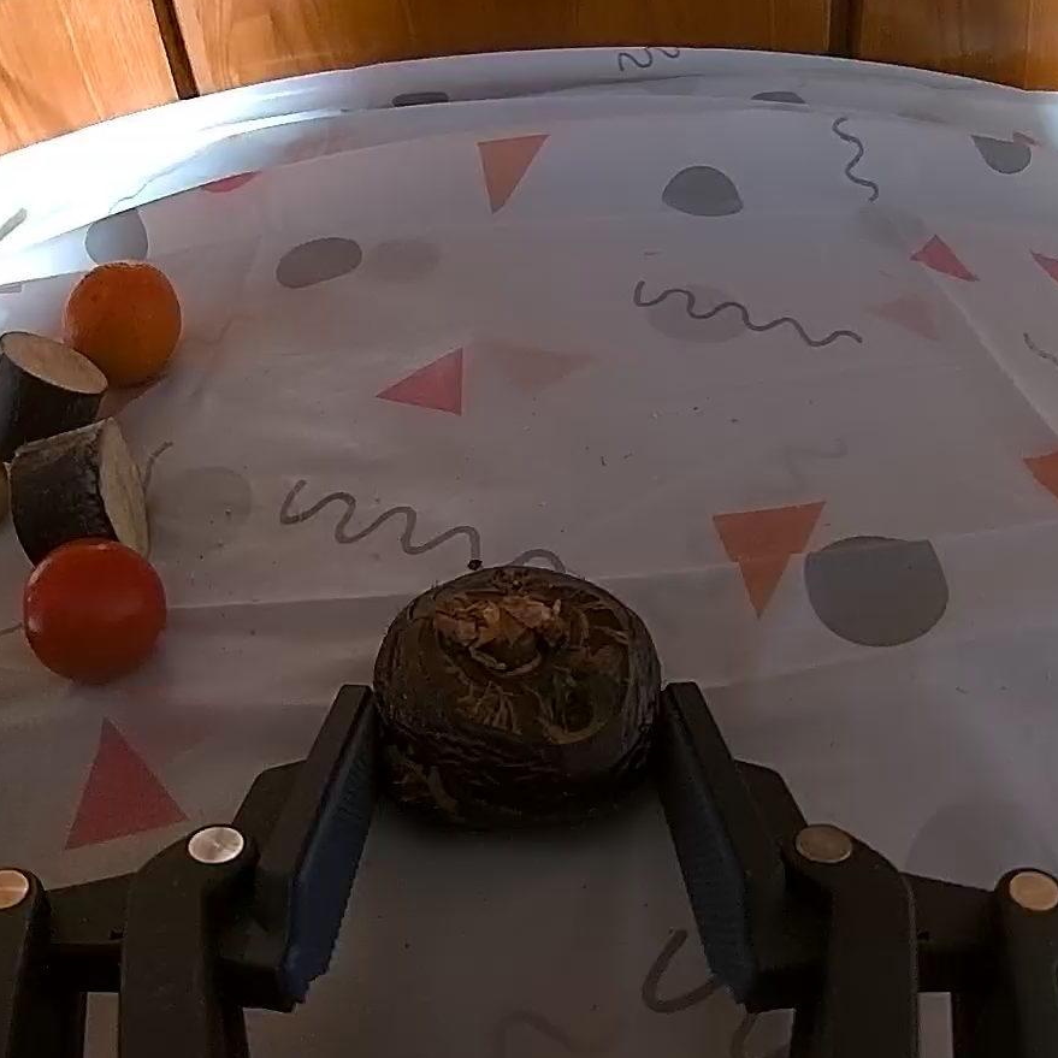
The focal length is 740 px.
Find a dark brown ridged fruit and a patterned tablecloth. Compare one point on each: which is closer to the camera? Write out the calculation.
Dark brown ridged fruit: pixel (518, 696), depth: about 10.5 cm
Patterned tablecloth: pixel (894, 413), depth: about 16.8 cm
Depths: 10.5 < 16.8
Closer to the camera: dark brown ridged fruit
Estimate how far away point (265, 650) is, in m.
0.137
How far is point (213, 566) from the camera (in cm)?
15.3
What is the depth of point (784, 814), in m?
0.080
